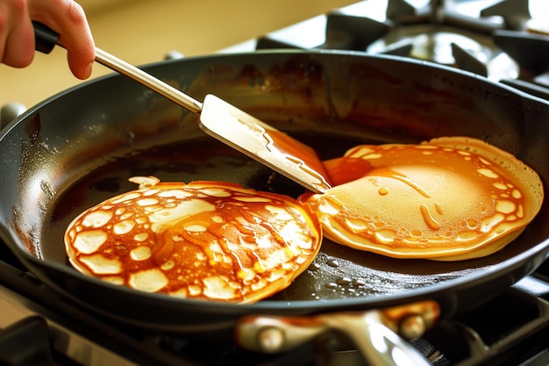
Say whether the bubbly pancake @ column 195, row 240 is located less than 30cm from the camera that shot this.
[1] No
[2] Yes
1
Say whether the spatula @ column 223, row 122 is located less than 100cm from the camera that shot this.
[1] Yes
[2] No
1
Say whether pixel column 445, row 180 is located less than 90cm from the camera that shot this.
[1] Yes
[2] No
1
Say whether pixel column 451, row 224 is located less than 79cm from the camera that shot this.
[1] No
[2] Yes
2
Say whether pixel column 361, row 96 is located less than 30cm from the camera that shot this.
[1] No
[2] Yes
1
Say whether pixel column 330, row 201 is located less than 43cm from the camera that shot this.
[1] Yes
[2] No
2
